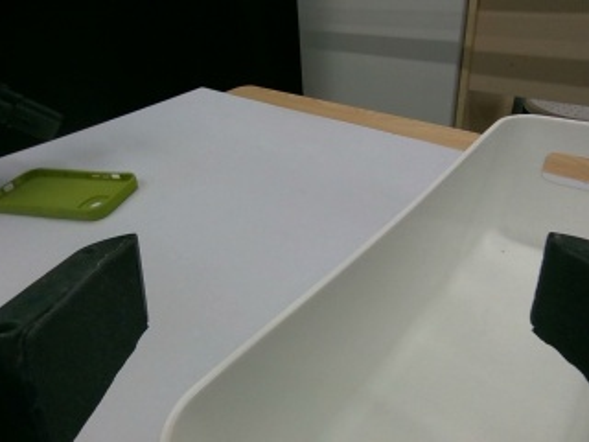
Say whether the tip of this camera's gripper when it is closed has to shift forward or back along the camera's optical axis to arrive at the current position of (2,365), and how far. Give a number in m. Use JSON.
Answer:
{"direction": "back", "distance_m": 0.055}

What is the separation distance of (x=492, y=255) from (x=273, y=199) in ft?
0.638

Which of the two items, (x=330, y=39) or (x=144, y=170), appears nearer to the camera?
(x=144, y=170)

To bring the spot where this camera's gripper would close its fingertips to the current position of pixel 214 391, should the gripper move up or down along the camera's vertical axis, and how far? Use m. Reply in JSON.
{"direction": "down", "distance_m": 0.046}

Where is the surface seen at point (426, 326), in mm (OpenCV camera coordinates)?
(79, 64, 239)

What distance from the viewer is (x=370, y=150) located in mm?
448

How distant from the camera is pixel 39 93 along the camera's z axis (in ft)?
3.195

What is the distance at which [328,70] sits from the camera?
177.3 centimetres

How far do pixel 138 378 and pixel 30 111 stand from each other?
33.1 centimetres

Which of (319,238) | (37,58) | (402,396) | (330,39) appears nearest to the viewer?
(402,396)

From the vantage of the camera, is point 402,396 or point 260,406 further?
point 402,396

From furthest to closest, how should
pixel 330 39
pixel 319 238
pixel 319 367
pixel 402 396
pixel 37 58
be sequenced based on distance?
pixel 330 39 > pixel 37 58 > pixel 319 238 > pixel 402 396 > pixel 319 367

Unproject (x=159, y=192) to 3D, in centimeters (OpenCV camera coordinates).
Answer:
(-14.1, -3.0, 42.1)

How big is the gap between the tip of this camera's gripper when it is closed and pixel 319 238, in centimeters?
21.4

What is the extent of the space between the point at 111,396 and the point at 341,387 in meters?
0.132

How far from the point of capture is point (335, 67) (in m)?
1.736

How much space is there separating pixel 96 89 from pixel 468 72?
1.213 m

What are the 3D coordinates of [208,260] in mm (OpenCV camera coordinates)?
(-67, 31, 318)

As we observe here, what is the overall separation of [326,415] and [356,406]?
0.022 m

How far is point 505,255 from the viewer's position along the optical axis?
283mm

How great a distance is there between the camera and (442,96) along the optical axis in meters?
1.487

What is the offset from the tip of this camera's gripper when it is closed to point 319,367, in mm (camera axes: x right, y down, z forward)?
(0, 55, 56)

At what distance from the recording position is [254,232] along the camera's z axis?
1.122 ft

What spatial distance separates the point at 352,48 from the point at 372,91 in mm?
190

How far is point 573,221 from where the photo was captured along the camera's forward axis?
0.857 feet

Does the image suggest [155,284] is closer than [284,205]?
Yes

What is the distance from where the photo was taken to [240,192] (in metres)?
0.402
